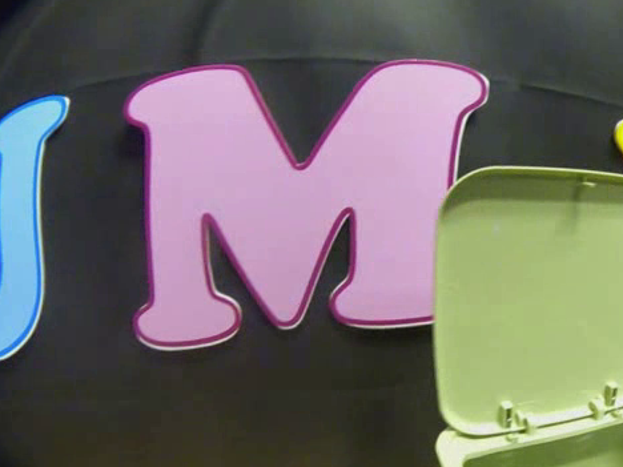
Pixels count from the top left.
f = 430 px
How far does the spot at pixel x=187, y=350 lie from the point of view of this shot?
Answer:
445 millimetres.
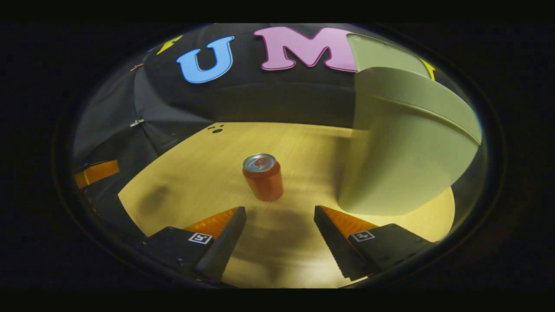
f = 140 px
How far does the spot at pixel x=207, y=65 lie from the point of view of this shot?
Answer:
394 millimetres.
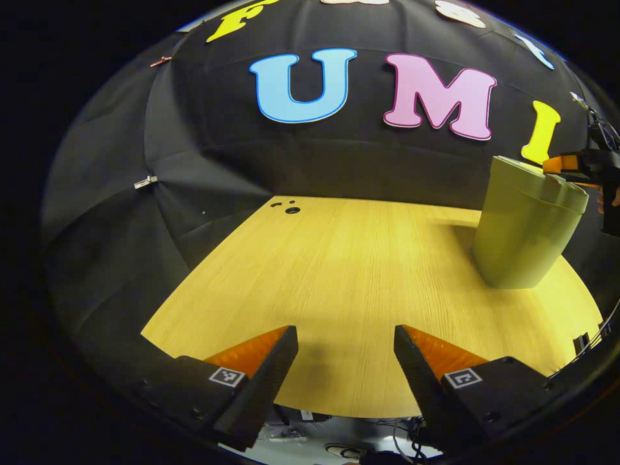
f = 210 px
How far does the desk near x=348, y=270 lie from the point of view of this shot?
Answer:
440 millimetres.
